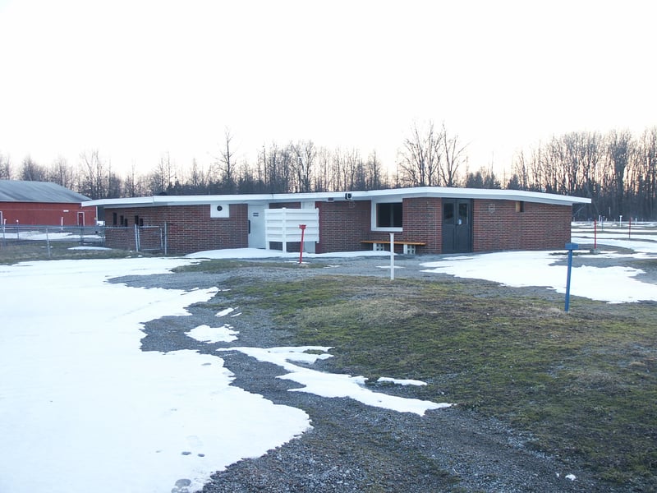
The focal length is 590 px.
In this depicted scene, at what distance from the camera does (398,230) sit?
2439cm

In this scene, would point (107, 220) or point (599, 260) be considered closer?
point (599, 260)

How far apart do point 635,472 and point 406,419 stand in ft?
5.77

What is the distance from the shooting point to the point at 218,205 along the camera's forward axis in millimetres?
25859

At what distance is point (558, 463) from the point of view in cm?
407

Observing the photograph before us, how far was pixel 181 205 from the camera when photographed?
25.3 meters

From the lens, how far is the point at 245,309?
10766mm

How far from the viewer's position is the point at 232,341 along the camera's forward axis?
8.35 m

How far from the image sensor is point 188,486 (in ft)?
12.3

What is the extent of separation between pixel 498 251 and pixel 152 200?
1454cm

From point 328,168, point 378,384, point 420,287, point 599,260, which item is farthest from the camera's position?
point 328,168

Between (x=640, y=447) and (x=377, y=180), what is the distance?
61.6m

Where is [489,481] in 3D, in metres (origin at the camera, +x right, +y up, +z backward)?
(1.05, -1.52, -3.86)

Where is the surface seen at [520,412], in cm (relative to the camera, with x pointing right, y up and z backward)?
(160, -138, -497)

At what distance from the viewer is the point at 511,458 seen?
13.7 feet

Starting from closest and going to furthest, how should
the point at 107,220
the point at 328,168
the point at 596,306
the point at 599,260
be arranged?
the point at 596,306 → the point at 599,260 → the point at 107,220 → the point at 328,168

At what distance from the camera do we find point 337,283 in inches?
493

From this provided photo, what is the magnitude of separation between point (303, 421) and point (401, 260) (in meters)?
15.8

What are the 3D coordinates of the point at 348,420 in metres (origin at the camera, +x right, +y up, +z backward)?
(0.17, -1.47, -5.01)

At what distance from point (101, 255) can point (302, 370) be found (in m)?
18.4

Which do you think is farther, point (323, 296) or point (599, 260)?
point (599, 260)

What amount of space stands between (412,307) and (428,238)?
567 inches

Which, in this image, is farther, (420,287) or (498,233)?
(498,233)
